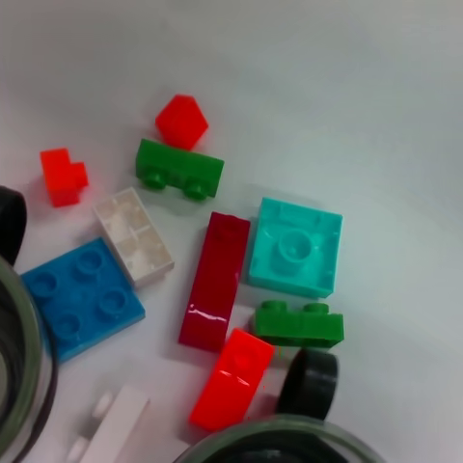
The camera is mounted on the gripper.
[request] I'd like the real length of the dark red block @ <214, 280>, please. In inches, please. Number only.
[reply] 1.9
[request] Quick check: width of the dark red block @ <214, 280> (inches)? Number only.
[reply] 0.6
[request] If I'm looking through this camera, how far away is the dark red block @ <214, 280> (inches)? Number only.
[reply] 8.1
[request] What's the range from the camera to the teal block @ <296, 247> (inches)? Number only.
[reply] 8.6
